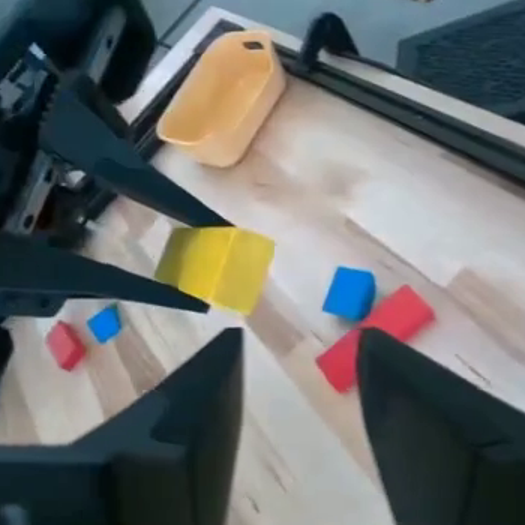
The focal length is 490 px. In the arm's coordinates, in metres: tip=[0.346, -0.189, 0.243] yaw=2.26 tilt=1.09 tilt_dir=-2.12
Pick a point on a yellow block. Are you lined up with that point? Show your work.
Yellow block: pixel (215, 258)
Going straight down, the gripper lands at: (501, 515)
Offset right in the picture ≈ -0.033 m
Offset up in the picture ≈ 0.044 m
Picture right, in the arm's axes = (cos(yaw), sin(yaw)) = (cos(2.26), sin(2.26)) = (-0.636, 0.772)
Picture up, in the arm's axes = (-sin(yaw), cos(yaw)) = (-0.772, -0.636)
Move = offset right × picture right + offset up × picture up = -0.033 × (-0.636, 0.772) + 0.044 × (-0.772, -0.636) = (-0.013, -0.053) m
New position = tip + move = (0.346, -0.189) + (-0.013, -0.053) = (0.333, -0.242) m
Length of the move = √((-0.013)² + (-0.053)²) = 0.055 m
Lined up (within 0.02 m)? 0.055 ≥ 0.02, so no
